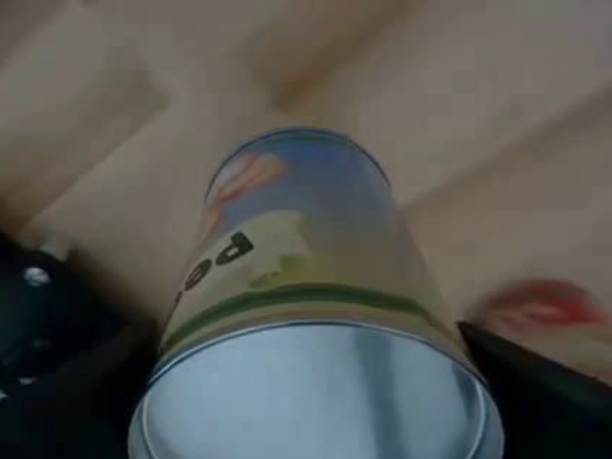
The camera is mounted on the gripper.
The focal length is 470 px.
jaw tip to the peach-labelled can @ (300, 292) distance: 4 centimetres.
